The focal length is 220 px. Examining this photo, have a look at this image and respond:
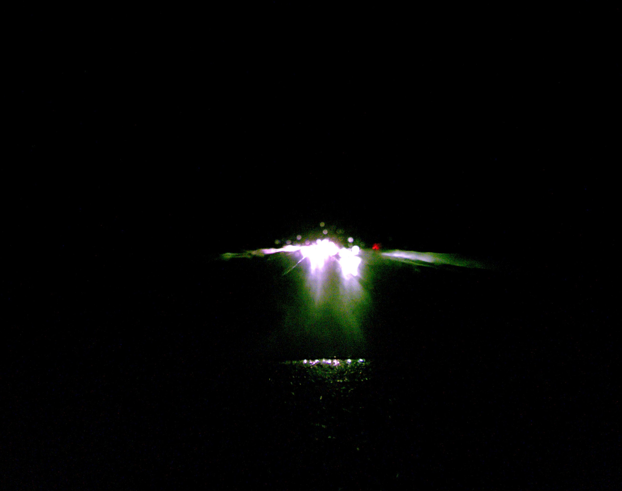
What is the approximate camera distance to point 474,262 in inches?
391

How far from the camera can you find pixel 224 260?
69.5 ft

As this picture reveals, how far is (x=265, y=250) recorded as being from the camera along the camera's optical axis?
3733 cm

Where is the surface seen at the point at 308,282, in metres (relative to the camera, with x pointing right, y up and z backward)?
(-0.19, -1.55, -9.74)

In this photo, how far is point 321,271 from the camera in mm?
13779

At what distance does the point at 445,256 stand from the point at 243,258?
22.0 metres

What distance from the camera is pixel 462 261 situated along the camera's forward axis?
1080 cm

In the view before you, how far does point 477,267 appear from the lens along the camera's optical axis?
9.69 meters

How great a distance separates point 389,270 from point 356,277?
321 centimetres

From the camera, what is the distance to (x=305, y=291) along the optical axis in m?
7.92

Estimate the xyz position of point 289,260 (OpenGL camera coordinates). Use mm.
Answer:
(-2547, -1403, -24458)

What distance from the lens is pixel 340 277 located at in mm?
10857

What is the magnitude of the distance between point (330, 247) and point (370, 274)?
63858 mm

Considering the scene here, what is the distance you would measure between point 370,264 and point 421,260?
3.65 meters

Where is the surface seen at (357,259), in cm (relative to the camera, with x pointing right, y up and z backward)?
(466, -121, -2248)

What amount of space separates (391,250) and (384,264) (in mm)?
5237

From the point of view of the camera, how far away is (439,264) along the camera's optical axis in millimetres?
12887

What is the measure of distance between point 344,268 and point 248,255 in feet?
57.2
